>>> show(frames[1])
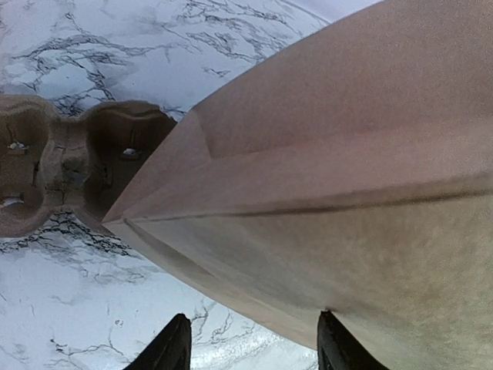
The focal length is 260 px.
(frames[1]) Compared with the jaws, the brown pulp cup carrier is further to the left in the image.
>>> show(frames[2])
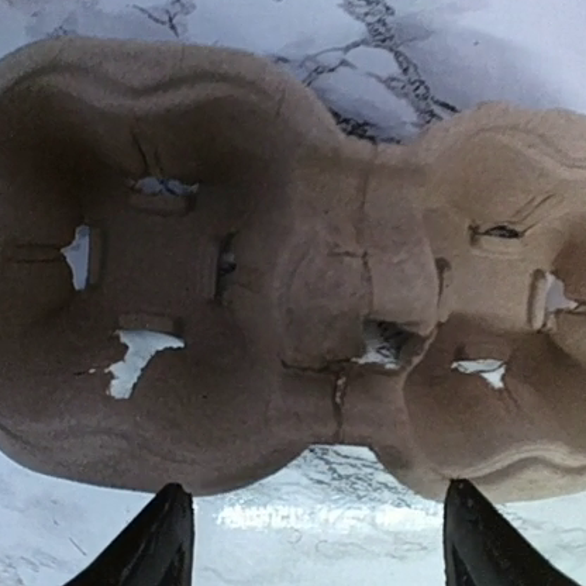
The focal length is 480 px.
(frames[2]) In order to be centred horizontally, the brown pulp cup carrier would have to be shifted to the left.
